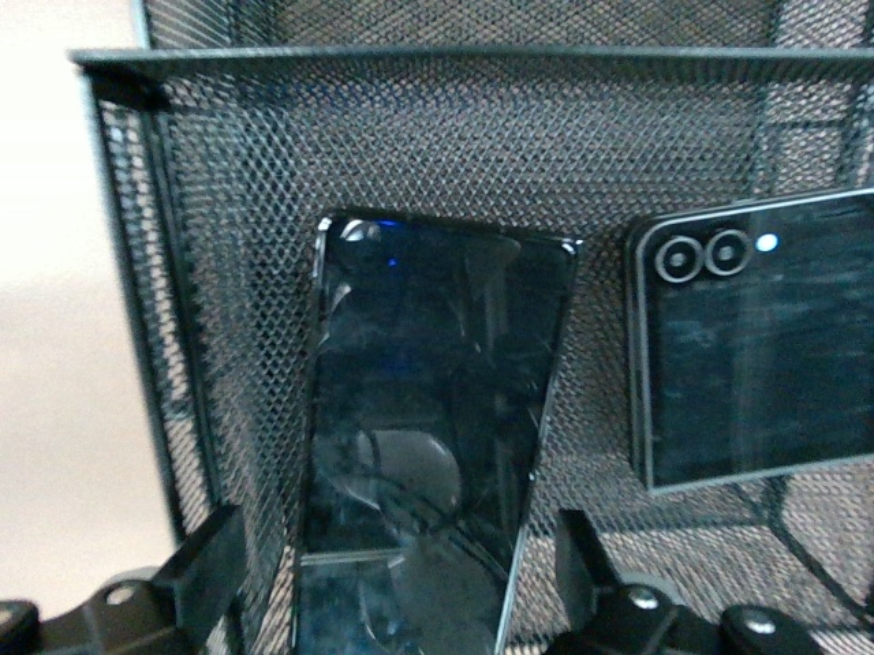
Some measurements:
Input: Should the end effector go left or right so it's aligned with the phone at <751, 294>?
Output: right
